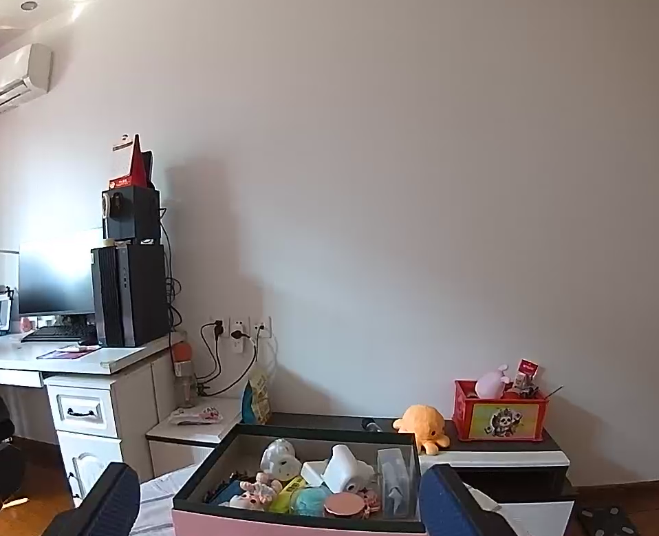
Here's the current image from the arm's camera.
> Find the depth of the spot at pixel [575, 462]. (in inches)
59.2 in, roughly.
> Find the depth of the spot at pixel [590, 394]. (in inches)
59.1 in, roughly.
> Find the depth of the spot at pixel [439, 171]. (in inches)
62.5 in, roughly.
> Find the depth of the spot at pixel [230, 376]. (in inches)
64.8 in, roughly.
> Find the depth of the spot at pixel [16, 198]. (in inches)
71.7 in, roughly.
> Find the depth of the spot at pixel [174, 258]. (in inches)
66.8 in, roughly.
